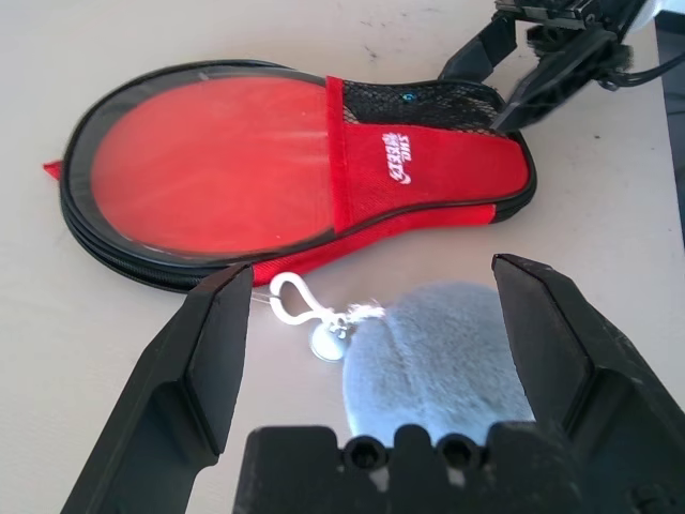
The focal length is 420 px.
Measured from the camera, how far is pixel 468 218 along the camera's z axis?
24.7cm

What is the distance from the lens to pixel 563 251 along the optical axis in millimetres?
255

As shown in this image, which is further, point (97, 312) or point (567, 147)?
point (567, 147)

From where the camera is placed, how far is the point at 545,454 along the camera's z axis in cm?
6.1

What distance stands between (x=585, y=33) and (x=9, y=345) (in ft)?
1.144

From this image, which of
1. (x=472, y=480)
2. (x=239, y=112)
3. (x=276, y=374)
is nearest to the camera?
(x=472, y=480)

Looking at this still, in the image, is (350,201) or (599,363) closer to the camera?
(599,363)

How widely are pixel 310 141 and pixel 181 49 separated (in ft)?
0.515

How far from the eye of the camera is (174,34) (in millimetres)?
345

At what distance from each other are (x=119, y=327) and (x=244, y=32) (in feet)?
0.893

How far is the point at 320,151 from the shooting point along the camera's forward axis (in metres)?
0.266

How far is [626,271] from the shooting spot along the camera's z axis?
25.1cm

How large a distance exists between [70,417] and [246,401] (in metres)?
0.076

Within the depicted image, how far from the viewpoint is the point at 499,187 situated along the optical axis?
255 millimetres

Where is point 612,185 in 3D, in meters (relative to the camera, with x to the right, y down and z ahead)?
(0.184, -0.051, 0.289)

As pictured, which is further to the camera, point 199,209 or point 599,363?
point 199,209

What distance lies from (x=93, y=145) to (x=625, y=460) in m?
0.293

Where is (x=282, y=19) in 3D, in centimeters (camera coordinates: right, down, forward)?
(-5.6, -21.3, 37.3)

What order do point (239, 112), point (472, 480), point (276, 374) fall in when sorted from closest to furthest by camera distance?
point (472, 480)
point (276, 374)
point (239, 112)

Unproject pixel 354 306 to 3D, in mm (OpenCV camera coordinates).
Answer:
(5, 24, 217)

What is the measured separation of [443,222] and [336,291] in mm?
76

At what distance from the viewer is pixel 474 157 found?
26.3 cm

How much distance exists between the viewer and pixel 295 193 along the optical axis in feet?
0.818
